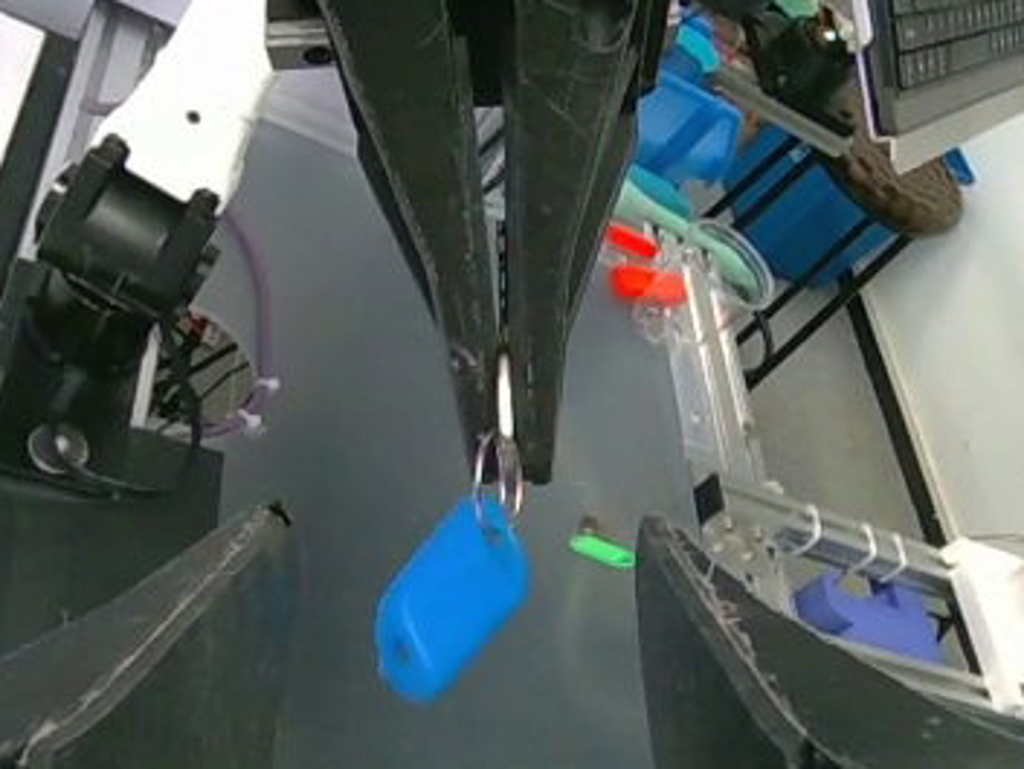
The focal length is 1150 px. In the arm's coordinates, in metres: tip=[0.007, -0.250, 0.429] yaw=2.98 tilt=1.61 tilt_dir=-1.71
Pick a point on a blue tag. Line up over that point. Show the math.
Blue tag: pixel (462, 584)
Spot straight below the gripper: below the image
Offset right in the image ≈ 0.020 m
Offset up in the image ≈ 0.018 m
Image right, in the arm's axes = (cos(yaw), sin(yaw)) = (cos(2.98), sin(2.98)) = (-0.987, 0.161)
Image up, in the arm's axes = (-sin(yaw), cos(yaw)) = (-0.161, -0.987)
Move = offset right · image right + offset up · image up = 0.020 · (-0.987, 0.161) + 0.018 · (-0.161, -0.987) = (-0.023, -0.015) m
Goal = tip + move = (0.007, -0.250) + (-0.023, -0.015) = (-0.016, -0.265) m
Length of the move = √((-0.023)² + (-0.015)²) = 0.027 m
Lined up already (within 0.02 m)? 0.027 ≥ 0.02, so no
